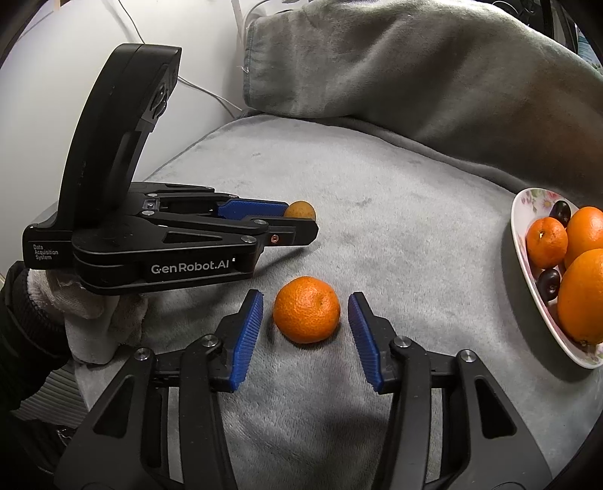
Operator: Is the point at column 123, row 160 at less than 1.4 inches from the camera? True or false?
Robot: false
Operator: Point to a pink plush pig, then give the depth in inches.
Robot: There isn't a pink plush pig in this view.
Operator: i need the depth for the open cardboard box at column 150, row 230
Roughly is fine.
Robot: This image doesn't seem to have an open cardboard box in it.
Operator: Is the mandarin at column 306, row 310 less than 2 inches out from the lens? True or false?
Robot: false
